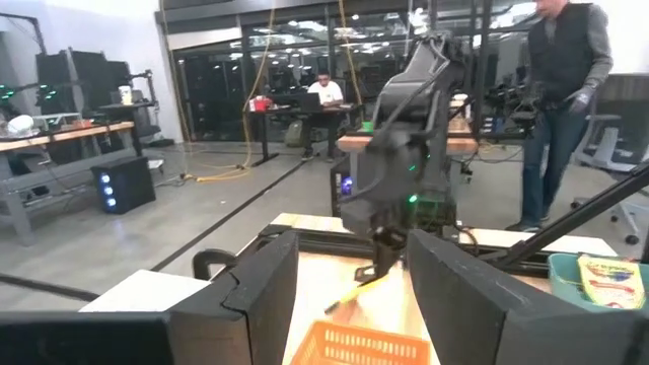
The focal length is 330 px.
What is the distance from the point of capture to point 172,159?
525.9 centimetres

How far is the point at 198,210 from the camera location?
3.314 m

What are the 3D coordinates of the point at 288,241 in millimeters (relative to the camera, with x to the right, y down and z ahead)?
(-11, 16, 94)

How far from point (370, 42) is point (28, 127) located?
3.823 metres

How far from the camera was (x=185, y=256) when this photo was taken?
2447 mm

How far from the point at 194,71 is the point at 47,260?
3.558m

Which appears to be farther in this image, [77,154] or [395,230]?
[77,154]

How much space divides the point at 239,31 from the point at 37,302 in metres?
4.130

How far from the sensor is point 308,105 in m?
4.501

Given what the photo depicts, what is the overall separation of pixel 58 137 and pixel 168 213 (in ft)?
3.664

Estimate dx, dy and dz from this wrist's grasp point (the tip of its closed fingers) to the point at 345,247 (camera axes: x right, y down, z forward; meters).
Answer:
(0.031, 0.119, 0.616)

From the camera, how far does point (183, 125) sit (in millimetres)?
5328

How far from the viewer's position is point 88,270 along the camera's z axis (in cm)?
234.3

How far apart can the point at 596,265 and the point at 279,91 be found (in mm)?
4807

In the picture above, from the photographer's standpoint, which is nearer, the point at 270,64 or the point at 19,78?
the point at 19,78

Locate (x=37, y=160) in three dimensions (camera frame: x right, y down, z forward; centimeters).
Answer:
(-281.0, -24.1, 314.7)

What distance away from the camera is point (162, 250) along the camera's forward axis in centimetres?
255.9

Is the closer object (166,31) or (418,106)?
(418,106)

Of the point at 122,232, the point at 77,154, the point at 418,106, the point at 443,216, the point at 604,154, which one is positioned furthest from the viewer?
the point at 77,154

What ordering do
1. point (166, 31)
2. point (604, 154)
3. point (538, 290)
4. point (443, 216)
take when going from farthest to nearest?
1. point (166, 31)
2. point (604, 154)
3. point (443, 216)
4. point (538, 290)

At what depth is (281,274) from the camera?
79 mm

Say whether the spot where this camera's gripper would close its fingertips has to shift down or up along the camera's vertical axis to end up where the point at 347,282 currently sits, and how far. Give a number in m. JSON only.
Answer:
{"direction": "down", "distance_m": 0.165}

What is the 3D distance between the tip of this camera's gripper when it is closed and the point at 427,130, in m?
0.306

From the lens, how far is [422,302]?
0.306ft

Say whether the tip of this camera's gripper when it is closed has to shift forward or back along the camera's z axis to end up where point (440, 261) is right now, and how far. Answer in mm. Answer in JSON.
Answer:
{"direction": "back", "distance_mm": 27}

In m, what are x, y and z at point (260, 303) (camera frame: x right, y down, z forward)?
(-0.013, 0.023, 0.063)

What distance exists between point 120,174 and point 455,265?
12.881 feet
